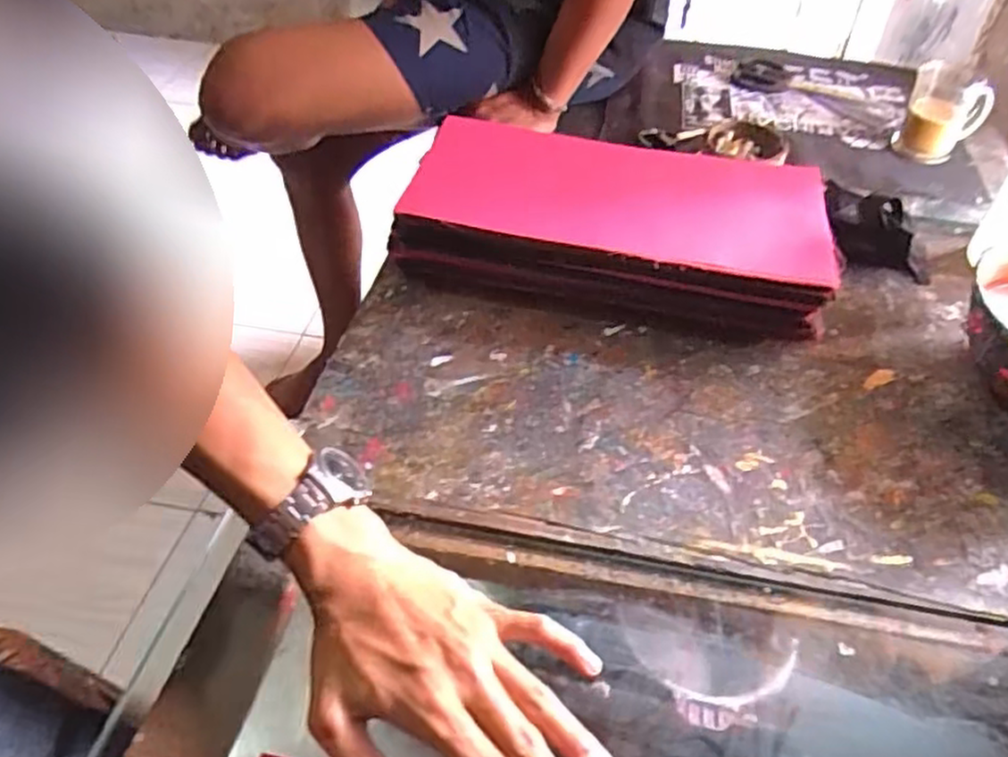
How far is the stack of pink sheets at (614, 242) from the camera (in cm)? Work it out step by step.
Edge pixels: (396, 205), (841, 270)
True size ~ 40.2 cm
Size in pixels = sqrt((841 - 396)**2 + (270 - 205)**2) = 450 px
Focal length ~ 720 px
Distance = focal length * true size / size in pixels = 720 * 40.2 / 450 = 64.3 cm
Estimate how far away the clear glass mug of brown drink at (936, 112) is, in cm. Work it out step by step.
Edge pixels: (964, 64), (926, 164)
True size ~ 12.0 cm
Size in pixels = sqrt((964 - 926)**2 + (164 - 64)**2) = 107 px
Distance = focal length * true size / size in pixels = 720 * 12.0 / 107 = 80.7 cm
